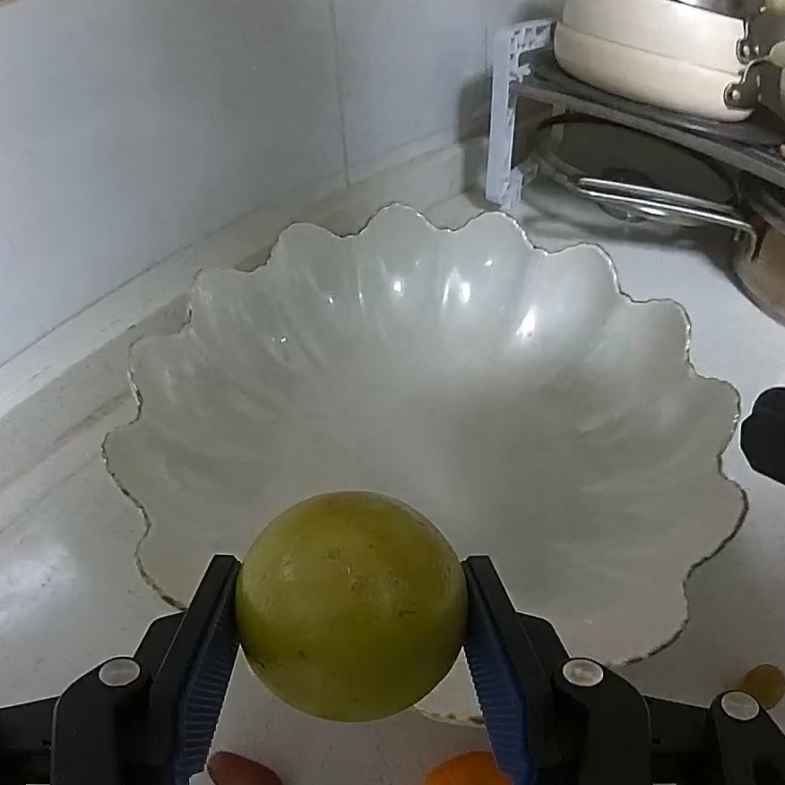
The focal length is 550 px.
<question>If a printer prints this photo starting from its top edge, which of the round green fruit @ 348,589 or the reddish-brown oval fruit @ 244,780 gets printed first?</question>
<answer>the round green fruit</answer>
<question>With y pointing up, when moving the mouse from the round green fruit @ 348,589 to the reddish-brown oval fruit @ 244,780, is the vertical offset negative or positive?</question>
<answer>negative</answer>
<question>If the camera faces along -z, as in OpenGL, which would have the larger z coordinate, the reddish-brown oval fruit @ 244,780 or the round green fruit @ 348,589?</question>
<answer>the round green fruit</answer>
